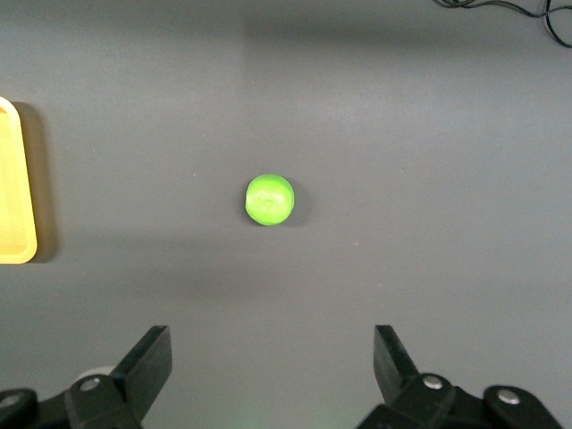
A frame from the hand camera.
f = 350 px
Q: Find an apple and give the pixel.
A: x=269, y=198
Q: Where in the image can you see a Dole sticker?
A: not in view
